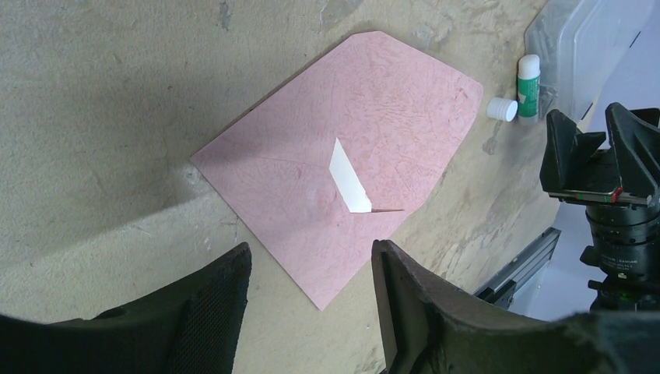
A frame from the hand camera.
Which sits further from the lens, pixel (x=186, y=222) or pixel (x=335, y=338)?

pixel (x=335, y=338)

Estimate depth: pixel (x=286, y=322). Use m. Roughly is fine. Number only.

0.24

What's the distance from my viewpoint to pixel (x=361, y=218) (m)? Roughly is fine. Number only.

0.25

How much further away from here is pixel (x=345, y=160) than pixel (x=93, y=238) (m)? Roughly is fine. Number only.

0.08

